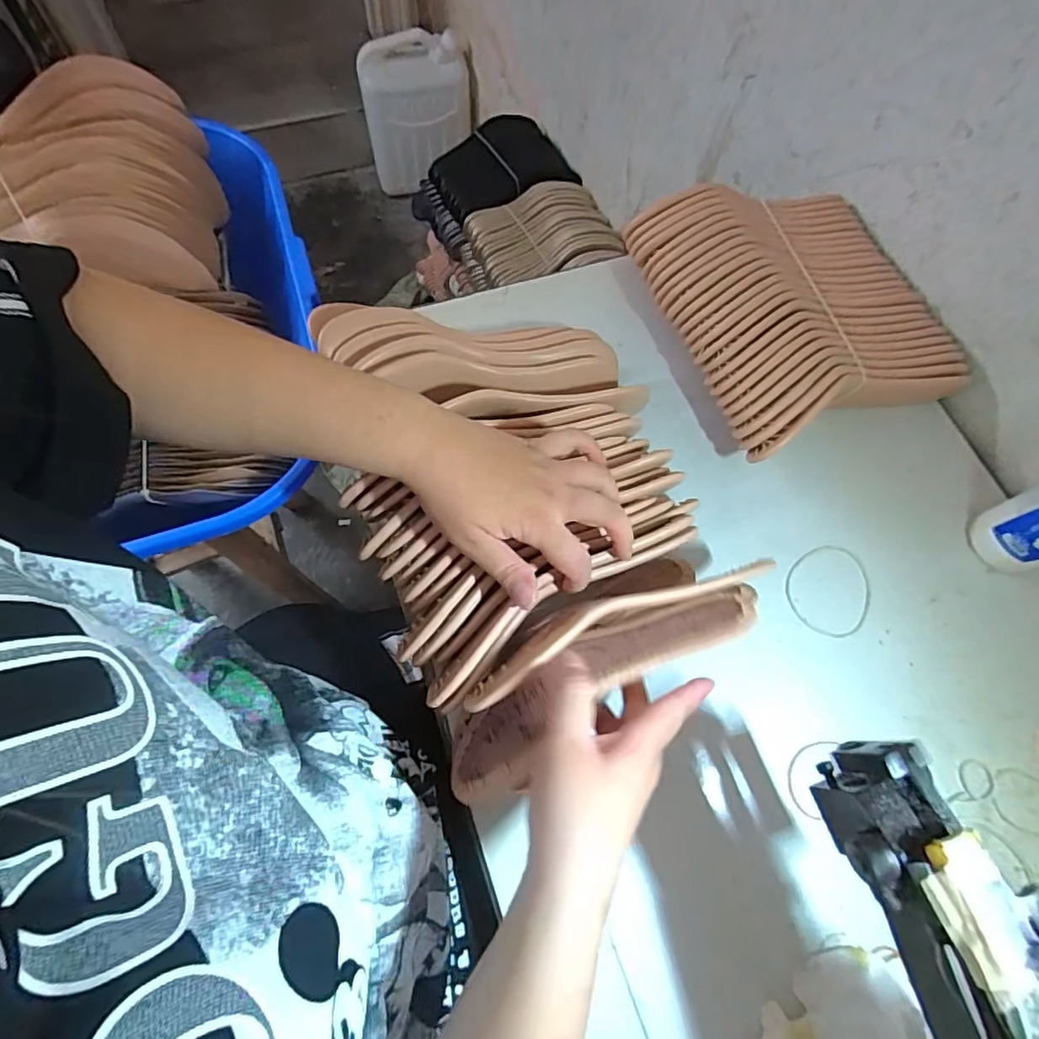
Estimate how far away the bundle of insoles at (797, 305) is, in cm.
52.0
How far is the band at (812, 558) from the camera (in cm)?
47.0
